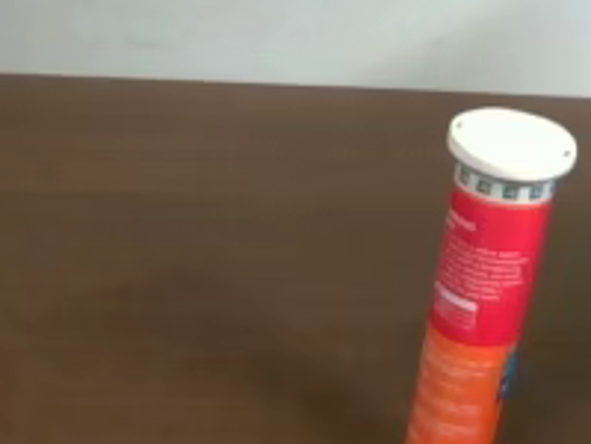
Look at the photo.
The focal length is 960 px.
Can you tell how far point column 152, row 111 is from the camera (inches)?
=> 22.8
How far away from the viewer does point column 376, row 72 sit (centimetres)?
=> 62.9
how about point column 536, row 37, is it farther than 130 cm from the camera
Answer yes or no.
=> No.
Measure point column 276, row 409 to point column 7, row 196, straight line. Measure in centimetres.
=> 20.1
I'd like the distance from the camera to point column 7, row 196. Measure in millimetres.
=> 483
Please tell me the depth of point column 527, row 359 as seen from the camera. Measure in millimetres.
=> 402
